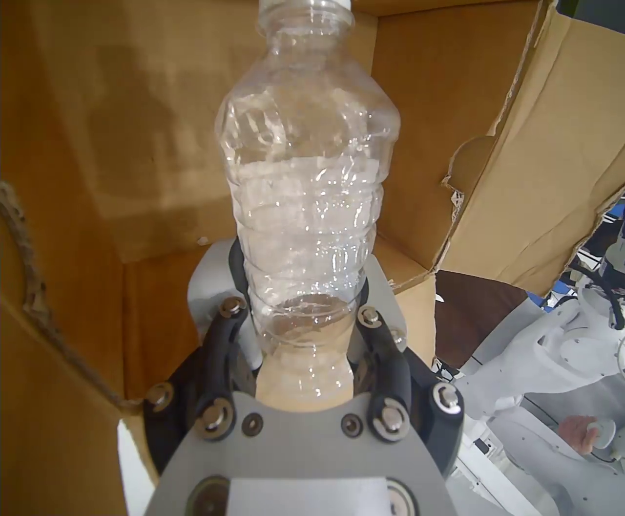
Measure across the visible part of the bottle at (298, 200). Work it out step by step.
True size ≈ 6.0 cm
Opposite edges: (230, 189), (378, 215)
Apparent size = sqrt((378 - 230)^2 + (215 - 189)^2) = 150 px
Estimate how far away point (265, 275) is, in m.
0.099
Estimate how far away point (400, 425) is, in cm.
5.7
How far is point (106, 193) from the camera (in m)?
0.193
